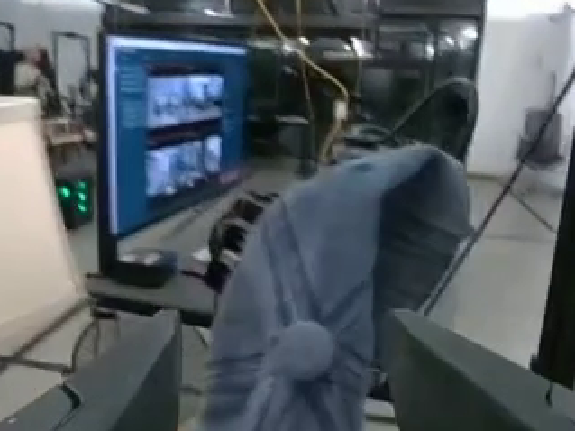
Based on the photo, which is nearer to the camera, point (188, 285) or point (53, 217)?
point (53, 217)

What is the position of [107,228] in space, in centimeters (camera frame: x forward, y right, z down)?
(114.3, -36.3, 2.6)

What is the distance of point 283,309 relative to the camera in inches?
8.42

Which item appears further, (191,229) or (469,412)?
(191,229)

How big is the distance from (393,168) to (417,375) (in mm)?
151

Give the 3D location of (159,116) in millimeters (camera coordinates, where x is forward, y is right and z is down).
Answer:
(1215, -271, -208)

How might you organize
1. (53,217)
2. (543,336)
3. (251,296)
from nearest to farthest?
(251,296)
(53,217)
(543,336)

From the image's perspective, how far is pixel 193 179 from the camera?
4.586 feet

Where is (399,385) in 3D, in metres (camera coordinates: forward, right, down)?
(0.100, 0.018, 0.028)

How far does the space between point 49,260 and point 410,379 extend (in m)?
0.52

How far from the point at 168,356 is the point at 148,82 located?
44.45 inches

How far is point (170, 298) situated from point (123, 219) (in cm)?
21.5

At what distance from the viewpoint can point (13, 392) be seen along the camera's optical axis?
2.48 meters

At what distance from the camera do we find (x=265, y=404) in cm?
20.5

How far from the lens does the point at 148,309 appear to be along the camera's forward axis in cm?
124.6

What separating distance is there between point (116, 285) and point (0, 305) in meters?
0.79

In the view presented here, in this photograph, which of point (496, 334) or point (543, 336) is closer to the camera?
point (543, 336)

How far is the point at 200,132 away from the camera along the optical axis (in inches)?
54.61

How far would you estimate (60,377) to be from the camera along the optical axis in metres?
2.63

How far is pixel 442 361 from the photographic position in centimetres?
8.5

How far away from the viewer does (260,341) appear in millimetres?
214

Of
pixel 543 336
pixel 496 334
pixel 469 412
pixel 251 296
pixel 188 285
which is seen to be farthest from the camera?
pixel 496 334
